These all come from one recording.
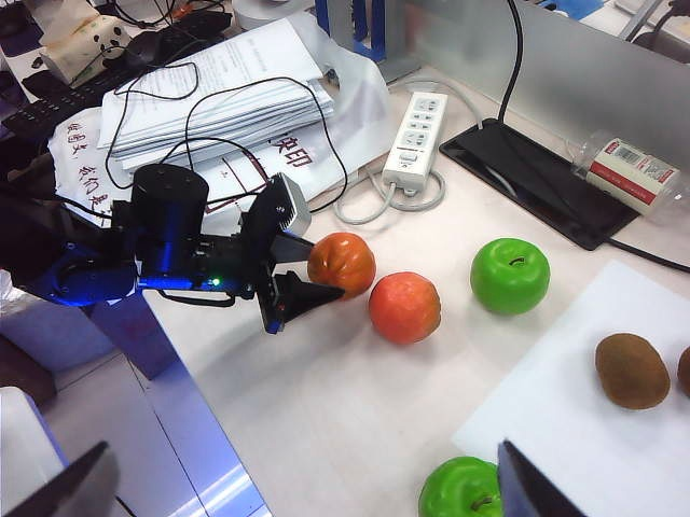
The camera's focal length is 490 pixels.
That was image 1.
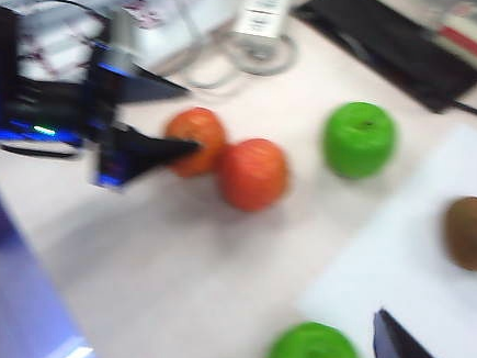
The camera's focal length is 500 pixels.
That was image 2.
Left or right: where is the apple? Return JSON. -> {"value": "right"}
